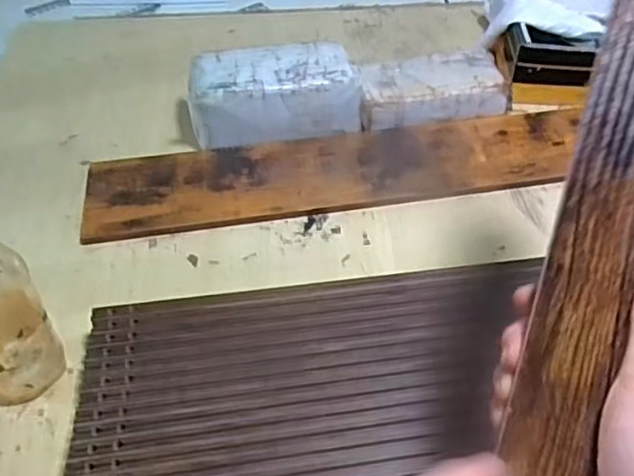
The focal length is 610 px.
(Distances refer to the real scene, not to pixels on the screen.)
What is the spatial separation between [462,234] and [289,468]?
1.163ft

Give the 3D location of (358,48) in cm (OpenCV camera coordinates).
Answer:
(6.9, -31.5, 102.1)

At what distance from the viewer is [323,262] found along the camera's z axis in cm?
69.1

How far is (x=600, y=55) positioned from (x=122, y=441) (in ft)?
1.457

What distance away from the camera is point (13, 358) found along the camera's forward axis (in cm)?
53.3

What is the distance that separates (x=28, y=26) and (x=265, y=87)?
1.879ft

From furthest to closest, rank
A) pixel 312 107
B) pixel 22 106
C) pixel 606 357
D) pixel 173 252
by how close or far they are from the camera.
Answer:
pixel 22 106
pixel 312 107
pixel 173 252
pixel 606 357

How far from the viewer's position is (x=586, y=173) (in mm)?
310

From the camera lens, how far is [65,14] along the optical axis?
3.676ft

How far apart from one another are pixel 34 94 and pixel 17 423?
530 millimetres

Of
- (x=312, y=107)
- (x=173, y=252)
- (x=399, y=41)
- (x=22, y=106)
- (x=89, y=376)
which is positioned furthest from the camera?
(x=399, y=41)

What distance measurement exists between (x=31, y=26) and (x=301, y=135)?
0.597 metres

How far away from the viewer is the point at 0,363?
0.529 metres

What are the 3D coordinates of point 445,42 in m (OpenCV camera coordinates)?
(0.215, -0.328, 1.023)

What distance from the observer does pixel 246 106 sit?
77.1 cm

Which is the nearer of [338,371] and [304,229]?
[338,371]

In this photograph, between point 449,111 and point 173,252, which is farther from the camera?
point 449,111

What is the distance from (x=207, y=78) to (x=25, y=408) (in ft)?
1.398

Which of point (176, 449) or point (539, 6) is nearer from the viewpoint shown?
point (176, 449)

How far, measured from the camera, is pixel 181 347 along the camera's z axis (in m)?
0.559

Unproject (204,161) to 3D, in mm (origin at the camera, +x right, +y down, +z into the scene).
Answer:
(-144, -98, 797)

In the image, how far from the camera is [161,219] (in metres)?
0.730

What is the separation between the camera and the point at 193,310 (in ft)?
1.934
